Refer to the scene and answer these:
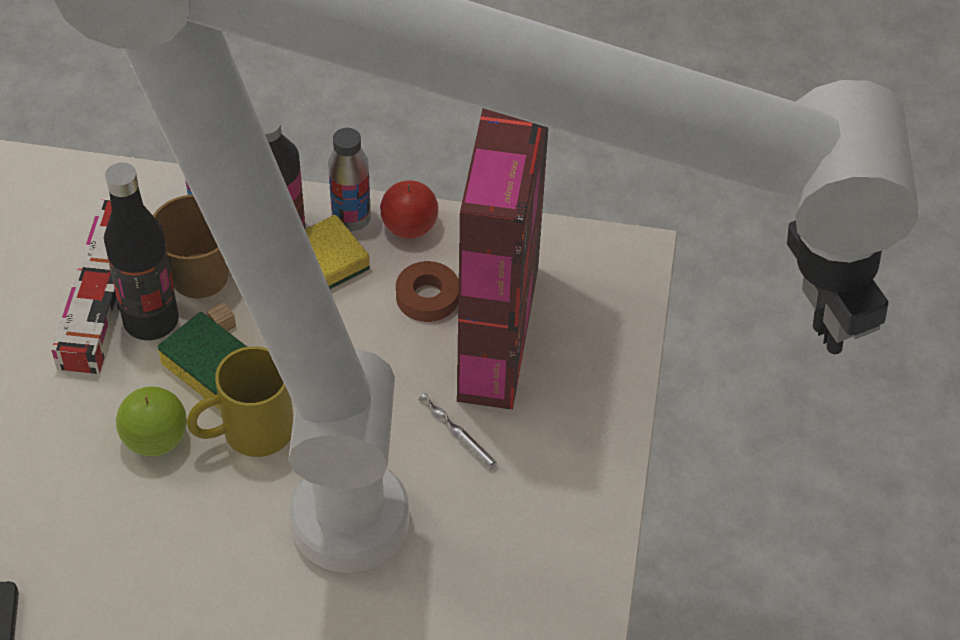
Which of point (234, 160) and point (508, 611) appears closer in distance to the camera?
point (234, 160)

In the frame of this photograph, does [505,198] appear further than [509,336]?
No

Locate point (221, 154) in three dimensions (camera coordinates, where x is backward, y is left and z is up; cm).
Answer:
(-130.0, 18.9, 12.1)

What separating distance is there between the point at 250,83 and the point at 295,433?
5.473ft

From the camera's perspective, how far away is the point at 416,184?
1966 millimetres

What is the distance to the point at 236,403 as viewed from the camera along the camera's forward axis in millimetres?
1742

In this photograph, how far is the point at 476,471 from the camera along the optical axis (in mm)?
1808

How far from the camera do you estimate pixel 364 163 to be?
6.336 ft

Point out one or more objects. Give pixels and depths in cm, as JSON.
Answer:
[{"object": "bottle", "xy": [138, 259], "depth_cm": 179.4}]

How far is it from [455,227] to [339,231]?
5.25 inches

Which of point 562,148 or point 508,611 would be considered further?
point 562,148

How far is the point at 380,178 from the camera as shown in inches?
118.95

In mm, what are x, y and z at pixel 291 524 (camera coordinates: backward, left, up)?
(-1736, 184, -199)

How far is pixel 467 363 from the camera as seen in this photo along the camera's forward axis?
5.913 ft

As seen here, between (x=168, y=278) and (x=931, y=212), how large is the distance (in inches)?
62.34

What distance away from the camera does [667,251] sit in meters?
1.99

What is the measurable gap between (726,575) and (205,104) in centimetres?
151.2

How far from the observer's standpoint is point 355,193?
6.396 ft
